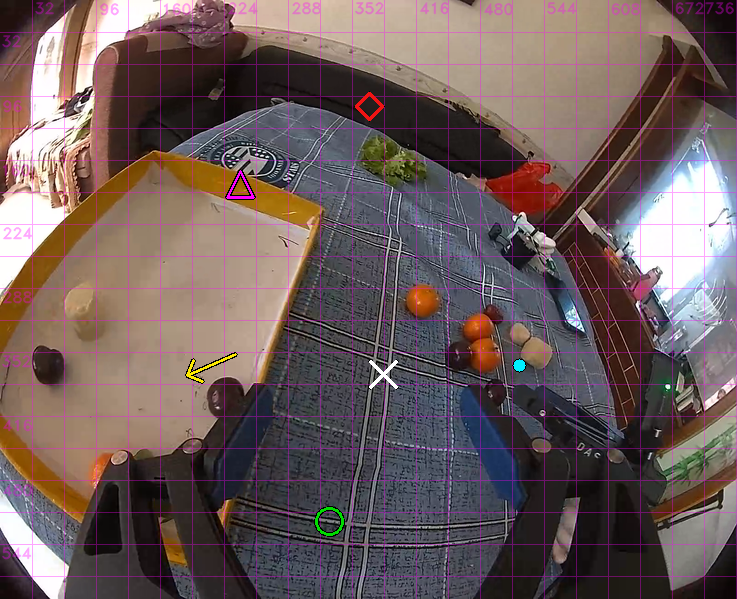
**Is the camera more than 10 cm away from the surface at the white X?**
yes

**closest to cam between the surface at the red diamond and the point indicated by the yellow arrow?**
point indicated by the yellow arrow

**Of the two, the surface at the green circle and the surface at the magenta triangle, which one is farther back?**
surface at the magenta triangle

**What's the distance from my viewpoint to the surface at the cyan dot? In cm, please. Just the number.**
32.6

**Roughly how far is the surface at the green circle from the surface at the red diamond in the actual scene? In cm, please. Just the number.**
157.1

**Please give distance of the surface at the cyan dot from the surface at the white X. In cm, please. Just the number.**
20.4

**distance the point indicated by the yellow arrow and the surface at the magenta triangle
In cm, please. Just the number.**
20.2

